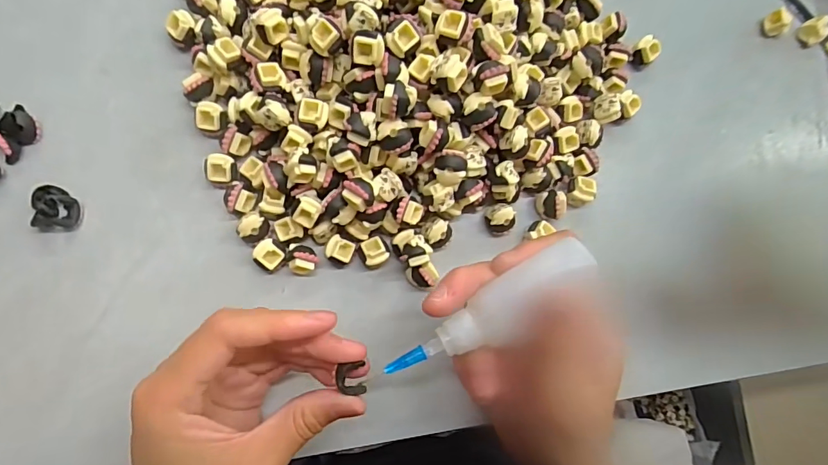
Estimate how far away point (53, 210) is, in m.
0.227
